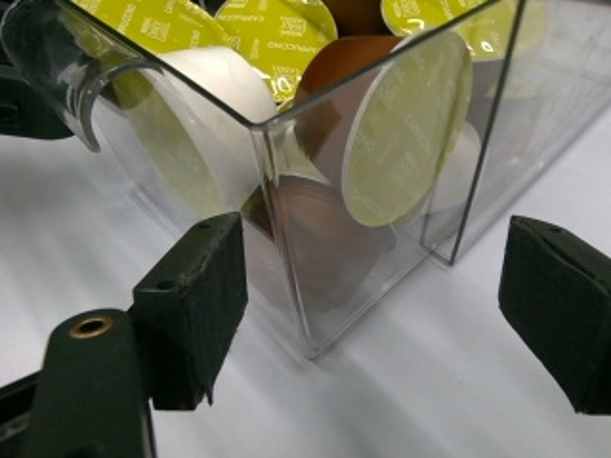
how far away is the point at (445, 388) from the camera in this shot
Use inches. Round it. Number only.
5
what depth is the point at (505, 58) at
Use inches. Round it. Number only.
4
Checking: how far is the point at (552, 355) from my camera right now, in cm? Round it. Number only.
8
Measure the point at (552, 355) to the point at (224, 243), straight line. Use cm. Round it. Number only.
7
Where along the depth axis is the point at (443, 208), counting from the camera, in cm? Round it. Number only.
15
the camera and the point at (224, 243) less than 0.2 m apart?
yes
